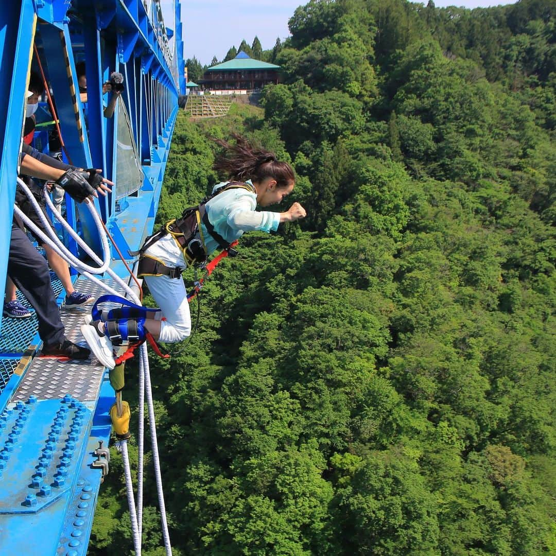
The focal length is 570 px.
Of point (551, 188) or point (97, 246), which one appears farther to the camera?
point (551, 188)

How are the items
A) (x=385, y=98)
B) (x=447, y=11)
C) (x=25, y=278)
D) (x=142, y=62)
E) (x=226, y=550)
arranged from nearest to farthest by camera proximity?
(x=25, y=278), (x=142, y=62), (x=226, y=550), (x=385, y=98), (x=447, y=11)

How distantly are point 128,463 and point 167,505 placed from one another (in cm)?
1779

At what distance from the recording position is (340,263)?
26.5 m

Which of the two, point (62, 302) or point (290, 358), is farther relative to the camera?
point (290, 358)

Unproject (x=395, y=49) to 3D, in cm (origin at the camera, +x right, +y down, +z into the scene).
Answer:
(1013, -1965, 4878)

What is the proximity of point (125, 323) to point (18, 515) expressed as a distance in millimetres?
1197

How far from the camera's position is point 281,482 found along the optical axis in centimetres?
1689

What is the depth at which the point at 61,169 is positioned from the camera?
3.35 meters

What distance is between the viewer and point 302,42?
5253 centimetres

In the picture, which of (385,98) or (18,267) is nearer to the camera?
(18,267)

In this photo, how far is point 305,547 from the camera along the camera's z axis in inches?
659

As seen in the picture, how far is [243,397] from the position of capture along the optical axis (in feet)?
65.0

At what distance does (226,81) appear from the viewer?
55.8 m

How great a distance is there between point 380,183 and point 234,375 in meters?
15.7

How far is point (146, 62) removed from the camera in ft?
30.5

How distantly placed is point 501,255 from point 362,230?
7703 millimetres

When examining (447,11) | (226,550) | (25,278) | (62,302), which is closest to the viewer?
(25,278)

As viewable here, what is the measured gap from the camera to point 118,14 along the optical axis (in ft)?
18.4

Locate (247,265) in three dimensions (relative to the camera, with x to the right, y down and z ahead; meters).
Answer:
(-1.72, -0.68, 31.83)

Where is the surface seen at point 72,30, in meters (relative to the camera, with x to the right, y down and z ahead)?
(-1.99, -2.40, 5.50)

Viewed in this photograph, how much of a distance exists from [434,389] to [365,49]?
121 feet

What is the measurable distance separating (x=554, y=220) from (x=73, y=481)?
37222 millimetres
